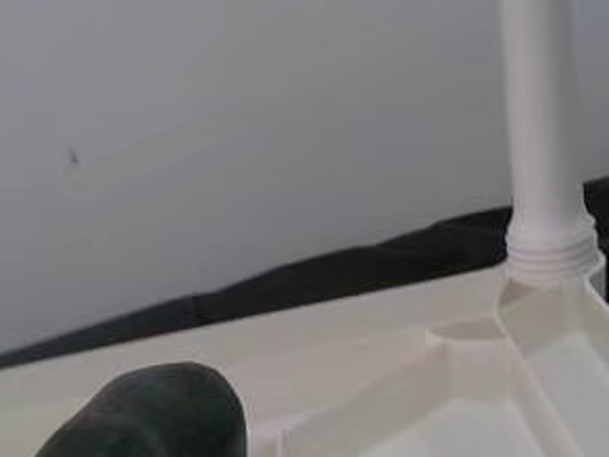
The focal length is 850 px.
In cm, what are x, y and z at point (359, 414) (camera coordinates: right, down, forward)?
(2.5, 8.3, 37.3)

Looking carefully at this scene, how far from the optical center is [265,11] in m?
0.587

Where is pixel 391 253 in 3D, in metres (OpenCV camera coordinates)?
(0.059, 0.018, 0.579)

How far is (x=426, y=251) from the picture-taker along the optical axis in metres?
0.565

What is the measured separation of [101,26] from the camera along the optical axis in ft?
1.873

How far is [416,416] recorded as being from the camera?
38.1 centimetres

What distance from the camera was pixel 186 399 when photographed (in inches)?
3.66

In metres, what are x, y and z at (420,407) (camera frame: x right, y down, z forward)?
(0.053, 0.083, 0.383)

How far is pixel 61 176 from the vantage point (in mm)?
589

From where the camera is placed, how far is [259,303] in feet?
1.827

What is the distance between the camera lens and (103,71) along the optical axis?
57.8cm

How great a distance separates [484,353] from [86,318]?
324 mm

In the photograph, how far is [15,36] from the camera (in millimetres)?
563
